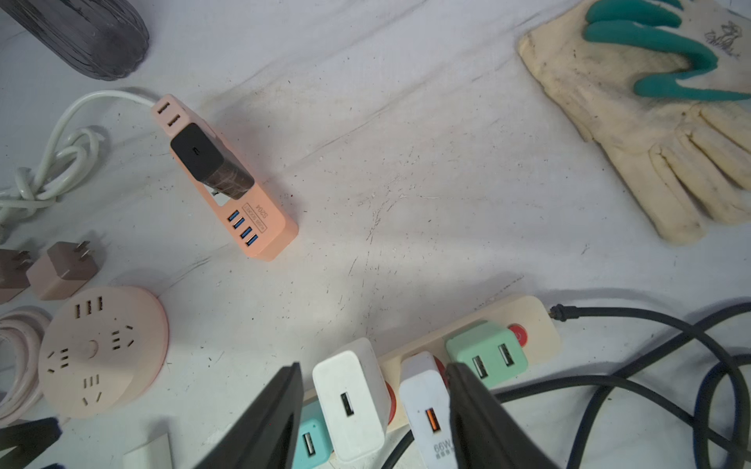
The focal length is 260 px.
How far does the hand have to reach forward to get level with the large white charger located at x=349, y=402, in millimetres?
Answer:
40 mm
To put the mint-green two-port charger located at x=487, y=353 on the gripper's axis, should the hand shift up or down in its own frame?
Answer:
down
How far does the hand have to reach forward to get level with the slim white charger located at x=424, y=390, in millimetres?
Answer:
44 mm
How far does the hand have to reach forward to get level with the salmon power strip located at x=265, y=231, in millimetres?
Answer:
161 mm
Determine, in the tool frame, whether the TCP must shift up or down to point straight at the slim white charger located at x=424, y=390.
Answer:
down
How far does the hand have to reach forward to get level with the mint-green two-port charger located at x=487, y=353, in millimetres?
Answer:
56 mm
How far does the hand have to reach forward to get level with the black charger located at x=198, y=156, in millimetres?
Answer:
156 mm
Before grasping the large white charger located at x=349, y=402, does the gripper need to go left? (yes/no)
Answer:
yes
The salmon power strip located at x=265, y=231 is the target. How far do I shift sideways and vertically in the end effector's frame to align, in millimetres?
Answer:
103 mm to the left, then 26 mm down
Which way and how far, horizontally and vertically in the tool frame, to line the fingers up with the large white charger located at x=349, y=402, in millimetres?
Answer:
15 mm to the left, then 78 mm down
